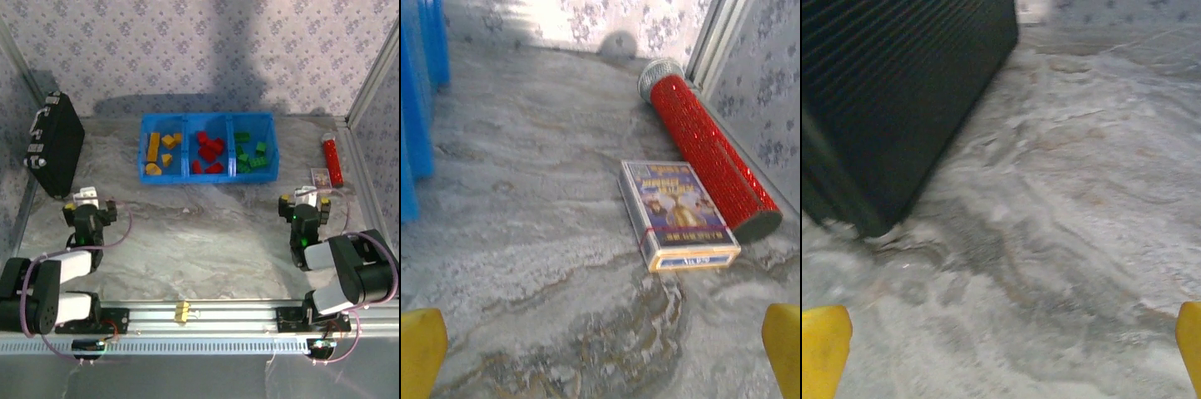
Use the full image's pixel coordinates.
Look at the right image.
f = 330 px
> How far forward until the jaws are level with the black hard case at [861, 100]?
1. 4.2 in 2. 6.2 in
1
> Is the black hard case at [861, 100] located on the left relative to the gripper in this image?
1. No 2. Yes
2
